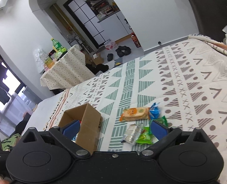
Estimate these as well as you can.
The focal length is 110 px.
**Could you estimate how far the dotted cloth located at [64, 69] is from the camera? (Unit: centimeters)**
97.1 cm

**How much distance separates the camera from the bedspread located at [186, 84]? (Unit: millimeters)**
308 mm

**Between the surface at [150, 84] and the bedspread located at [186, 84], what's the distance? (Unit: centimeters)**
14.3 cm

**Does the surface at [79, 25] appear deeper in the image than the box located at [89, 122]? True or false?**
true

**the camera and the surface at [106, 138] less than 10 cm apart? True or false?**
false

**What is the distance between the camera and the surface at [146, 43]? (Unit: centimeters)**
141.8 cm

